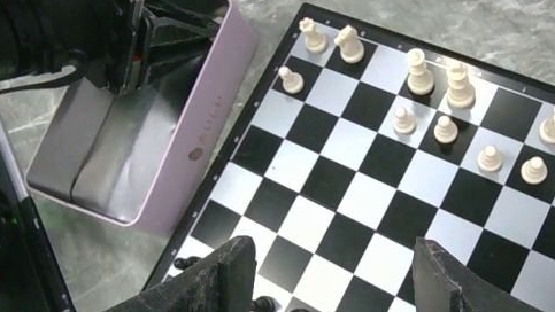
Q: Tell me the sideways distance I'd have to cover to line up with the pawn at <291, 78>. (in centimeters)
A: Around 4.1 centimeters left.
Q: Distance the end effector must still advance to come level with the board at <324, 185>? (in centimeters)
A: Still 14.9 centimeters.
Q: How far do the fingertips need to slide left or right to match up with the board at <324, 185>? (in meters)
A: I'd say 0.015 meters left.
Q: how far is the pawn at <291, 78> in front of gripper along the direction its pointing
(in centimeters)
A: The pawn at <291, 78> is 22.1 centimeters ahead.
